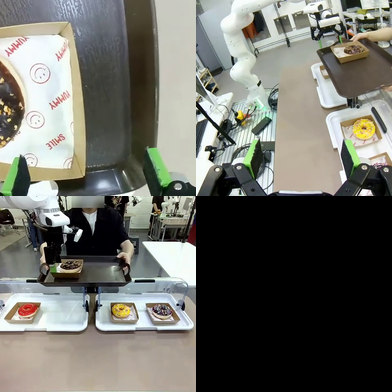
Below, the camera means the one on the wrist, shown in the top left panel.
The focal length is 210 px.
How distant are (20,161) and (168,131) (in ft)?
1.350

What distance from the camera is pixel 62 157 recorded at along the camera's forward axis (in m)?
0.164

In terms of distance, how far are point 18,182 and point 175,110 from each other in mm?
408

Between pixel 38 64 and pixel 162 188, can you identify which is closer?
pixel 162 188

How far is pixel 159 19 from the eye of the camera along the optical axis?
0.382 meters

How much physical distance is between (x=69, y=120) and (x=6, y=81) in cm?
5.4

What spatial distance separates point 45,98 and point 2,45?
1.89 inches

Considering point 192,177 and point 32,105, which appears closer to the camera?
point 32,105

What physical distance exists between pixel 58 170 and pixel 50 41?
0.337ft

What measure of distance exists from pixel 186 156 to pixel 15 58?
1.659 feet

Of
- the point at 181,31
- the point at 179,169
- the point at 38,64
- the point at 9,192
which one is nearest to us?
the point at 9,192

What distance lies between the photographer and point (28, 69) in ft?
0.443

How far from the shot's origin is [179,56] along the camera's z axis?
1.349 feet

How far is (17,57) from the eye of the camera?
0.435 ft

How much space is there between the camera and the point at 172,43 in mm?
401

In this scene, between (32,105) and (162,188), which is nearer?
(162,188)

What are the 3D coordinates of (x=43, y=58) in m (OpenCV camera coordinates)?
(-0.035, -0.026, 0.134)

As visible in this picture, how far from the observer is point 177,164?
1.696 feet

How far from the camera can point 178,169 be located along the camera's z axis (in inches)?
20.63

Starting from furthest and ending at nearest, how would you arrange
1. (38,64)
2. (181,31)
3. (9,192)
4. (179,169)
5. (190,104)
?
1. (179,169)
2. (190,104)
3. (181,31)
4. (38,64)
5. (9,192)

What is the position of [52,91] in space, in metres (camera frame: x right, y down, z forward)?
(-0.031, -0.004, 0.143)

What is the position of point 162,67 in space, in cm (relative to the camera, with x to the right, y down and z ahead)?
(13.3, -6.0, 41.8)

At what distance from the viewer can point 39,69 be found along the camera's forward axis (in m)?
0.136
